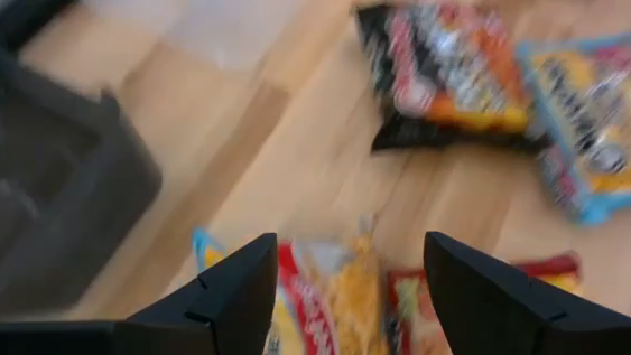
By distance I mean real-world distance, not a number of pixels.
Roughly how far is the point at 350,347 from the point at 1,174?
0.896 feet

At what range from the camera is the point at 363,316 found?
0.633 ft

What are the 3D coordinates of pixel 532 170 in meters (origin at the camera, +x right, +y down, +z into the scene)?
(0.158, -0.005, 0.262)

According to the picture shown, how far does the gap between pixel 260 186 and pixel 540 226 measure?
0.195 metres

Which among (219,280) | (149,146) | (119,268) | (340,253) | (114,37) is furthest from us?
(114,37)

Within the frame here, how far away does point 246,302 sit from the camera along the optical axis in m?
0.074

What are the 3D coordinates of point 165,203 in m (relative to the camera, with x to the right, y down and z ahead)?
(-0.105, 0.018, 0.254)

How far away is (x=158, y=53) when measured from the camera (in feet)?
1.009

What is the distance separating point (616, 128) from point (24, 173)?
0.406 m

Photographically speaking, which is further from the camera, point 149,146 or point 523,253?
point 149,146

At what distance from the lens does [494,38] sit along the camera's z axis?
0.262 meters

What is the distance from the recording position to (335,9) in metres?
0.327

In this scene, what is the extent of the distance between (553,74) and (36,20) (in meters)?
0.417

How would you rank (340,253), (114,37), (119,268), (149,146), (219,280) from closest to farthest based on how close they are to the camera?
(219,280)
(340,253)
(119,268)
(149,146)
(114,37)

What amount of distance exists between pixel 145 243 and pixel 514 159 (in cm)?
26.9

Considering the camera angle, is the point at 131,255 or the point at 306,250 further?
the point at 131,255

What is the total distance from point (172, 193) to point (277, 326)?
12.5cm

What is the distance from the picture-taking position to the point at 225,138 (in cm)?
27.5

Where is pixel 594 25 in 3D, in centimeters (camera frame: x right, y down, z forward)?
(24.4, -13.3, 31.6)

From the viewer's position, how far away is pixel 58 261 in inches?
7.46

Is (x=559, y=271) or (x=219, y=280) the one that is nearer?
(x=219, y=280)

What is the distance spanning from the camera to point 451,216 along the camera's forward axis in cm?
24.9

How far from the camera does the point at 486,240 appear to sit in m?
0.242
